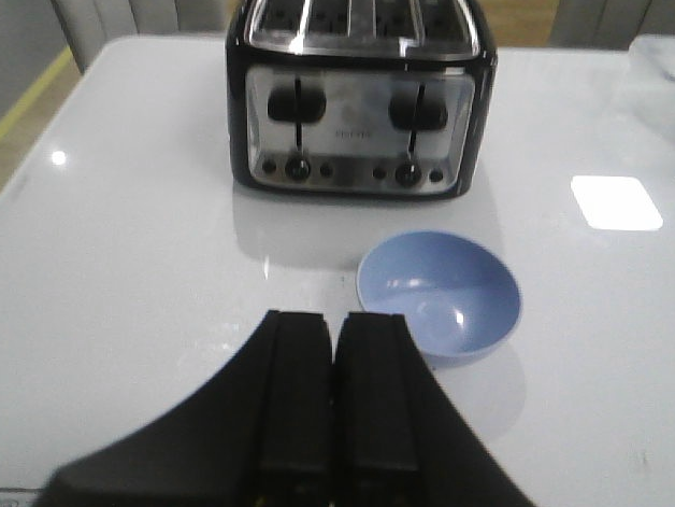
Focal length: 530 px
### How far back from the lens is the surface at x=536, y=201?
About 60.0 centimetres

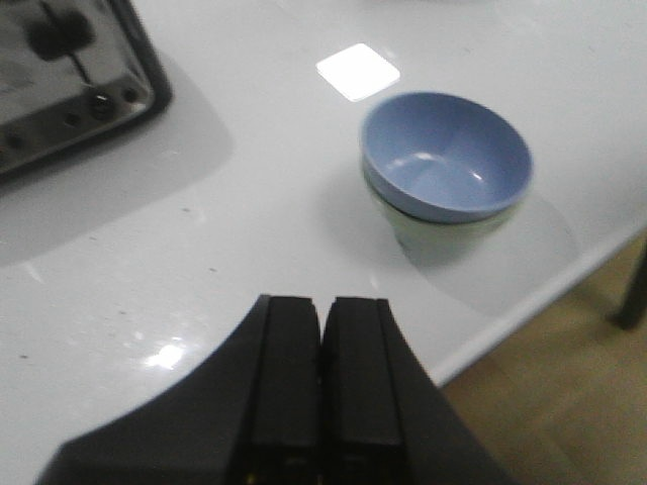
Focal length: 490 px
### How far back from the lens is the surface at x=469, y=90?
About 54.3 centimetres

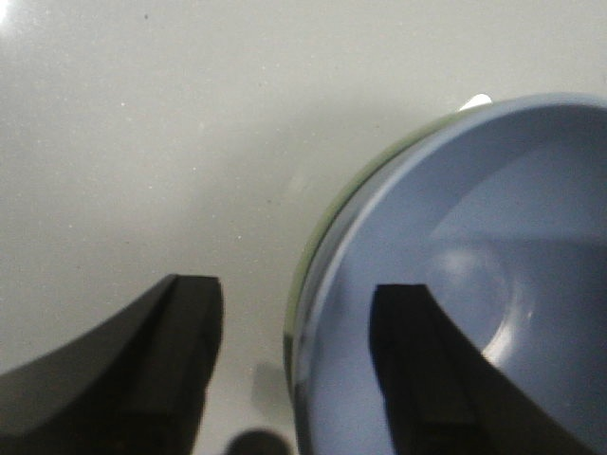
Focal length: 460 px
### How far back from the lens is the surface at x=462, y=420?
About 7.3 centimetres

